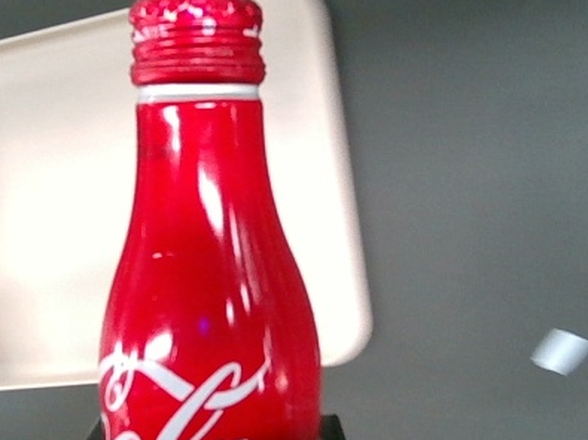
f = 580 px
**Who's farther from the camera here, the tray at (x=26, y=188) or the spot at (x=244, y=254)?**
That would be the tray at (x=26, y=188).

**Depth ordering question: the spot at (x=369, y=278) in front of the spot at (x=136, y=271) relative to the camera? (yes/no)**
no

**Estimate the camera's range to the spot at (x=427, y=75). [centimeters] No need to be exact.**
Maybe 38cm.

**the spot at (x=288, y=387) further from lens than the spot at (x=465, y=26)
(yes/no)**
no

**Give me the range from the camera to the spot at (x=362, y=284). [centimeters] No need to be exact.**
Maybe 40cm.

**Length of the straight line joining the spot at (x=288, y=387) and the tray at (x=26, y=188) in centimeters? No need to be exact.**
Somewhere around 39cm.

